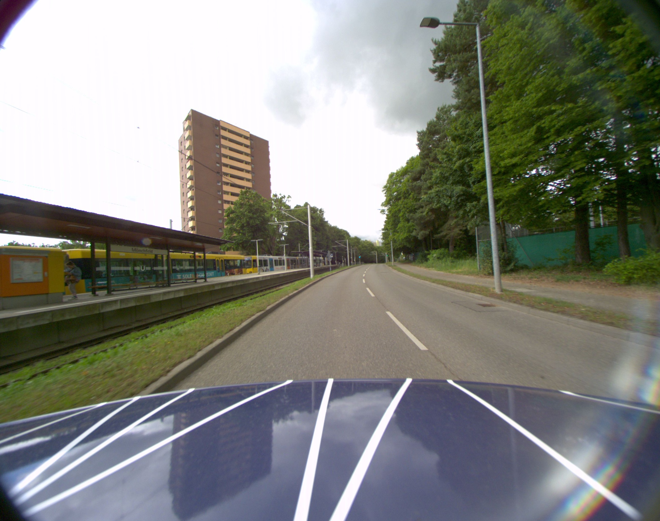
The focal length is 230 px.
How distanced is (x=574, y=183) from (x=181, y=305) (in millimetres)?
16904

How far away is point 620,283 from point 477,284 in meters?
4.51

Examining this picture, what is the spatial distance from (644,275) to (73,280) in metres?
19.7

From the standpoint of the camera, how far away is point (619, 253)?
375 inches

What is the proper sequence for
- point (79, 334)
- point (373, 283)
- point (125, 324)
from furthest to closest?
point (373, 283), point (125, 324), point (79, 334)

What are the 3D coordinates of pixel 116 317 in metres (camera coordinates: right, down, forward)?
(-8.04, 2.03, 8.67)

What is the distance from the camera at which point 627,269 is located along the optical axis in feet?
23.1

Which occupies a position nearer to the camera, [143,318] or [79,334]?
[79,334]

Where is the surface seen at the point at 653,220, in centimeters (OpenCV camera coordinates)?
(1078, -144, 776)

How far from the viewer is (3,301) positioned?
7.42 m

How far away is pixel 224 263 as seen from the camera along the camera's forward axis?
1014 inches

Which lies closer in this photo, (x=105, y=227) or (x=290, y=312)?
(x=290, y=312)

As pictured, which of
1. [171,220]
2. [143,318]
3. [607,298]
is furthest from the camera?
[171,220]

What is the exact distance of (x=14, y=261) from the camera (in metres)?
7.67

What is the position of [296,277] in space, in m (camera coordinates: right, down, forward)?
(-4.80, 1.98, 31.86)

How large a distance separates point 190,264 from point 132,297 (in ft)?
36.7

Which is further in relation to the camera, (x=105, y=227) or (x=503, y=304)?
(x=105, y=227)

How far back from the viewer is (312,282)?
674 inches

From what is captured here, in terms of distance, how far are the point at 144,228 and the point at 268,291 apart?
9.71 meters

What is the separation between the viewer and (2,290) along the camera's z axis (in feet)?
24.3

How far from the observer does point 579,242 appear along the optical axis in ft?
36.2

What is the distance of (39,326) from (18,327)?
38 centimetres

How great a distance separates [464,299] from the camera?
8.90 meters
